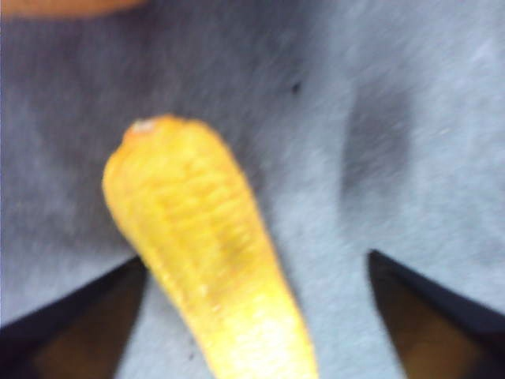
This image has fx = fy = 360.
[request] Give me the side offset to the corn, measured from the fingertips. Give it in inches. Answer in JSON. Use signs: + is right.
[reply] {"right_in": -0.6}
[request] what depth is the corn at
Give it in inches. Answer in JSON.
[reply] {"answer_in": 4.3}
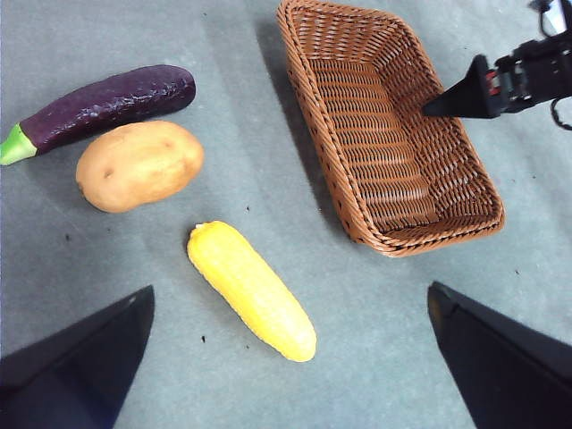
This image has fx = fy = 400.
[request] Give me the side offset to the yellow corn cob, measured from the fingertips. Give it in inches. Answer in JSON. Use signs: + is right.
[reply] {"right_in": -1.2}
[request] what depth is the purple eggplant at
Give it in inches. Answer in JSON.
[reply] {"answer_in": 12.7}
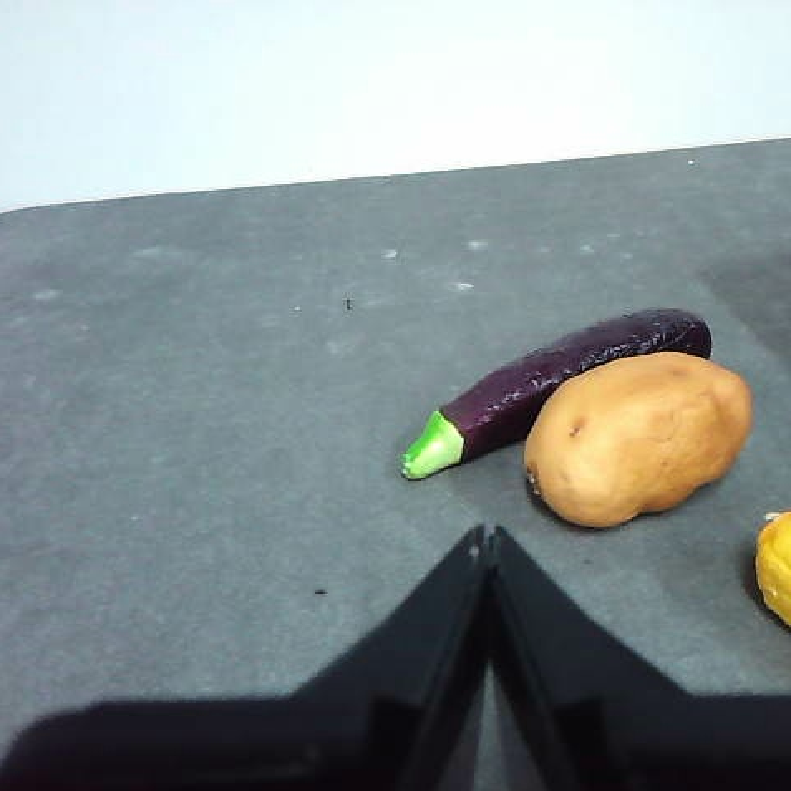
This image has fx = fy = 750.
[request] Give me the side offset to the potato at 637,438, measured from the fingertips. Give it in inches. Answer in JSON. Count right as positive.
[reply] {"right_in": 2.2}
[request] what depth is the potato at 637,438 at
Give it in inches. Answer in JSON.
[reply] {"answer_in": 10.8}
